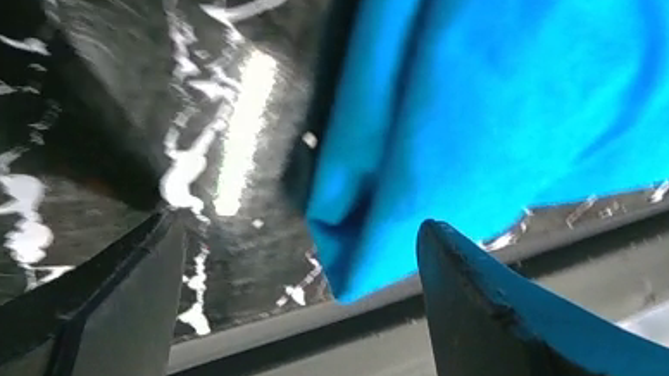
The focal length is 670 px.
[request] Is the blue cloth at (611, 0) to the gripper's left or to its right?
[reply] Right.
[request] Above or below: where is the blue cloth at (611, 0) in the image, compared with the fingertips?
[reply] Above.
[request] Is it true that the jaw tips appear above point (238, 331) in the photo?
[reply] Yes.
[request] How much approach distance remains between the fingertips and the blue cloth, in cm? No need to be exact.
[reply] 3 cm.
